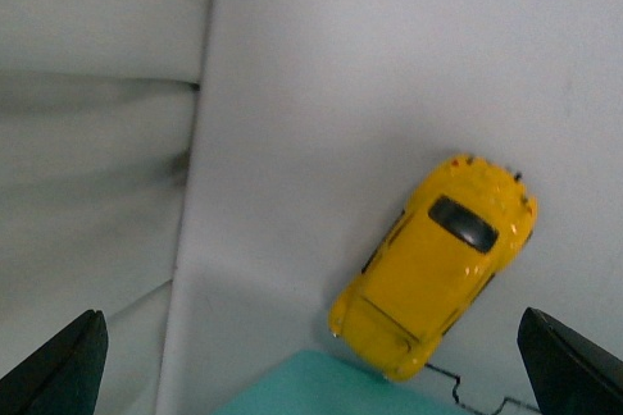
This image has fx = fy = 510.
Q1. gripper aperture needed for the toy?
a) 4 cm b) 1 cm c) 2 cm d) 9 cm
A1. a)

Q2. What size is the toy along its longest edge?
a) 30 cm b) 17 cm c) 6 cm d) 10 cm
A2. d)

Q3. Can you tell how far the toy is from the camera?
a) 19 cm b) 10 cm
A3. a)

